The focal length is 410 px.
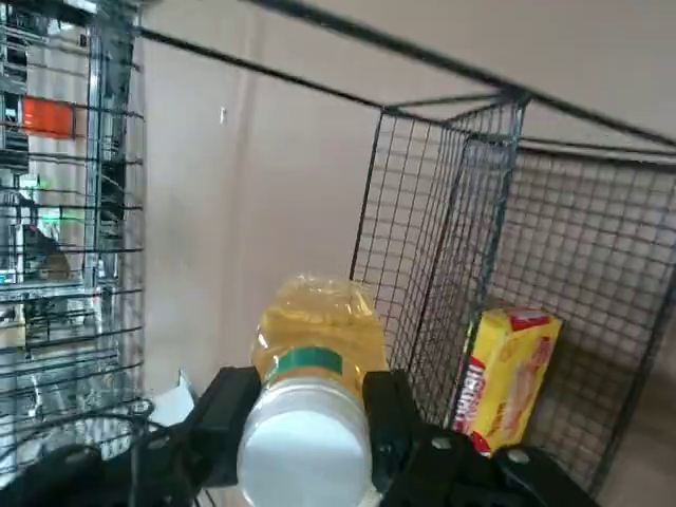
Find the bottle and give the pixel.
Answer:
(314, 348)

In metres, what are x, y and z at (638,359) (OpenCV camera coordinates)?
(0.236, 0.081, 0.322)

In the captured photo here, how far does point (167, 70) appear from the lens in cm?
106.3

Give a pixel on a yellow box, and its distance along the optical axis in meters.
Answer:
[505,375], 0.324 meters

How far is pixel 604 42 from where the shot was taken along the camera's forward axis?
0.334 meters

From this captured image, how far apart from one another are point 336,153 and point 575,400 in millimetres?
414

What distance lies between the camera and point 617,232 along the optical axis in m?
0.331

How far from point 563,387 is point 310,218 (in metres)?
0.406

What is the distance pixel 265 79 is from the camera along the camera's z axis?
2.342ft

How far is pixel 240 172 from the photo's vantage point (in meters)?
0.791

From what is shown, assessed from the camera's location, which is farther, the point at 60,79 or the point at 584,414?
the point at 60,79

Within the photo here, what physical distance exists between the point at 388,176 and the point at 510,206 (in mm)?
163

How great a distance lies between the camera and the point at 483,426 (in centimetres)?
33.6

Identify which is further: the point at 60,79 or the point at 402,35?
the point at 60,79

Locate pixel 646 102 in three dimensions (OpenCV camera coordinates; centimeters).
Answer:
(23.7, -12.0, 31.4)

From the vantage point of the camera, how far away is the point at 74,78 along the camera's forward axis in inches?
74.87

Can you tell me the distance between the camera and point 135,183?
4.232 feet

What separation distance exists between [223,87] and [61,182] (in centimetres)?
183.1
